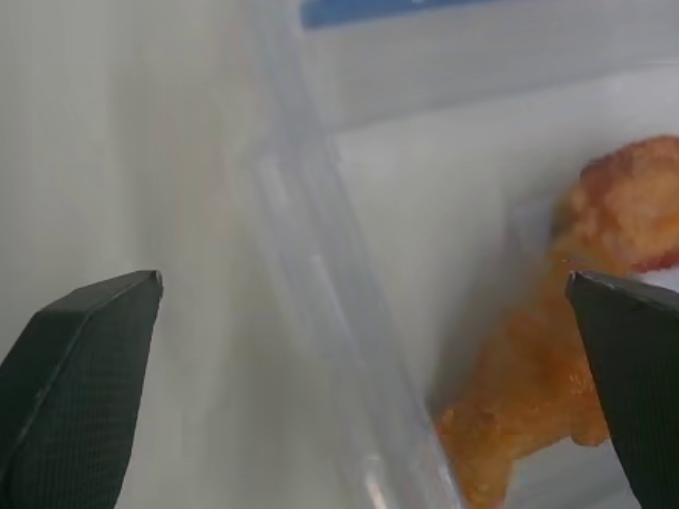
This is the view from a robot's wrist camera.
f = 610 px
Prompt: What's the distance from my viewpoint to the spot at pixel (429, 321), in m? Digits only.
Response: 0.161

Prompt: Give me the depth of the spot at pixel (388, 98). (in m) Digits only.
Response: 0.179

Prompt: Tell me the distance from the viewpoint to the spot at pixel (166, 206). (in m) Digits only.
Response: 0.157

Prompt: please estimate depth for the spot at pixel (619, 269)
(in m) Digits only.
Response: 0.158

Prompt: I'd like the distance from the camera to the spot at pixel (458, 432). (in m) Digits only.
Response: 0.143

